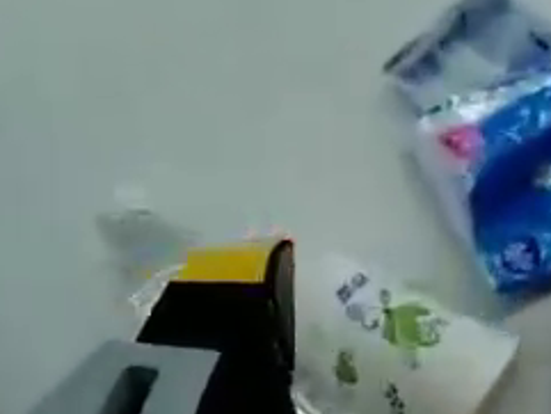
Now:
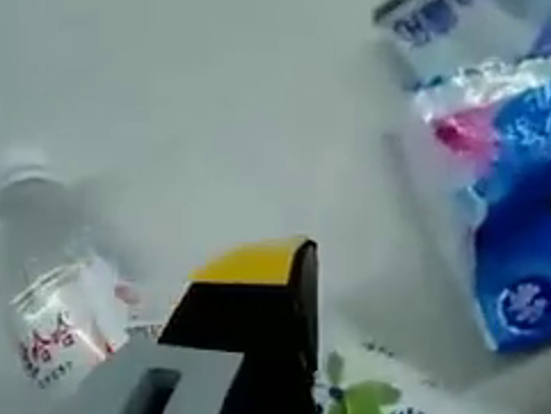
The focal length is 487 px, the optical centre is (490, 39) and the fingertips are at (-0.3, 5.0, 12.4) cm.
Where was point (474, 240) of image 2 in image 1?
[472, 214]
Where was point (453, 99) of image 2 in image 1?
[448, 120]
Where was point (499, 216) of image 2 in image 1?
[485, 194]
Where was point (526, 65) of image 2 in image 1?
[500, 90]
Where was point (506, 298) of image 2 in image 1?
[502, 253]
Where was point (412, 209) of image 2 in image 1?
[429, 201]
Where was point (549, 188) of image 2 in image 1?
[524, 171]
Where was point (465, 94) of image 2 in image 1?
[457, 116]
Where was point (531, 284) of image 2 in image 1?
[520, 242]
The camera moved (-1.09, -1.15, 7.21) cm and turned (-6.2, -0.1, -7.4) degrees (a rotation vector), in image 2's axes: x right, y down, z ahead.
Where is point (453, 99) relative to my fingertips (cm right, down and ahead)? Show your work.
Same point in image 1: (448, 120)
Lens distortion: small
Corrected for the turn = (448, 120) rotated by (6.2, 0.1, 7.4) degrees = (443, 61)
Disparity in y = 61 - 99 = -38 px
Pixels from centre = 61 - 39 = 22 px
Depth = (focal length · move down - pixels from centre · move ahead) / disparity = (487 · (-1.15) - 22 · 7.21) / (-38) = (-560.05 - 158.62) / (-38) = -718.67 / (-38) = 18.9 cm
Right of the camera = (x - centre x) · depth / focal length = (453 - 490) · 18.9 / 487 = -1.4 cm
Down from the camera = (y - centre y) · depth / focal length = (99 - 39) · 18.9 / 487 = 2.3 cm
Offset = (right, down, depth) - fingertips = (-1.4, 2.3, 18.9) - (-0.3, 5.0, 12.4) = (-1.1, -2.7, 6.5) cm
Between the fingers? no
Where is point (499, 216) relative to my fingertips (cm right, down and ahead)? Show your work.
Same point in image 1: (485, 194)
Lens distortion: small
Corrected for the turn = (485, 194) rotated by (6.2, 0.1, 7.4) degrees = (470, 136)
Disparity in y = 136 - 216 = -80 px
Pixels from centre = 136 - 39 = 97 px
Depth = (focal length · move down - pixels from centre · move ahead) / disparity = (487 · (-1.15) - 97 · 7.21) / (-80) = (-560.05 - 699.37) / (-80) = -1259.42 / (-80) = 15.7 cm
Right of the camera ≈ 0.3 cm
Down from the camera ≈ 6.0 cm
Offset = (right, down, depth) - fingertips = (0.3, 6.0, 15.7) - (-0.3, 5.0, 12.4) = (0.6, 1.0, 3.3) cm
Between the fingers? no
